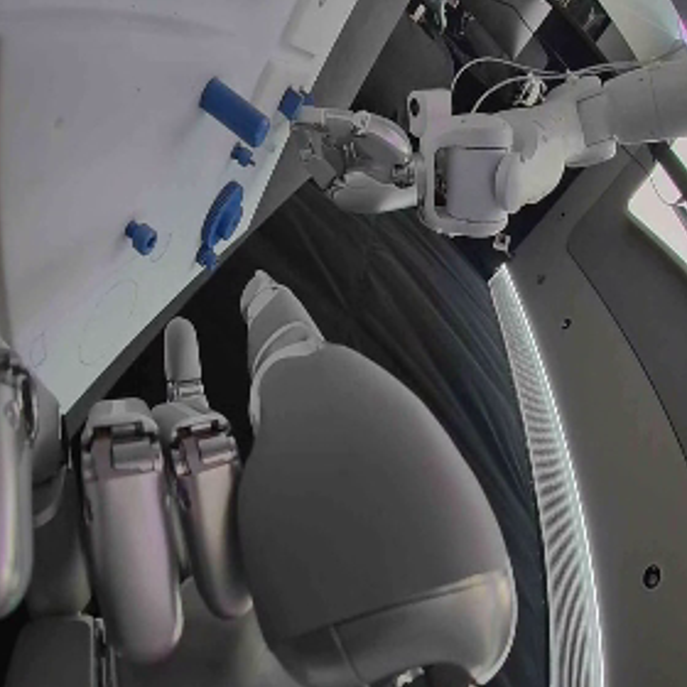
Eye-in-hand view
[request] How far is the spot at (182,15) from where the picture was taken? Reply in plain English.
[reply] Measured from the camera, the spot at (182,15) is 11.0 centimeters away.
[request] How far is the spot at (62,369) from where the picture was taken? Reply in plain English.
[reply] Measured from the camera, the spot at (62,369) is 16.0 centimeters away.
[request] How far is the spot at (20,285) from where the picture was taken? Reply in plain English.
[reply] Measured from the camera, the spot at (20,285) is 8.4 centimeters away.
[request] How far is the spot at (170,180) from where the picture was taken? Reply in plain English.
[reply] Measured from the camera, the spot at (170,180) is 16.5 centimeters away.
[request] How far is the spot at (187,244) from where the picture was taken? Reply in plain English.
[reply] Measured from the camera, the spot at (187,244) is 27.6 centimeters away.
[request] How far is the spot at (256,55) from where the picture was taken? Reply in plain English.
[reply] Measured from the camera, the spot at (256,55) is 19.1 centimeters away.
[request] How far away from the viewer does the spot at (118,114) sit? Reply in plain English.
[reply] The distance between the camera and the spot at (118,114) comes out to 9.6 centimeters.
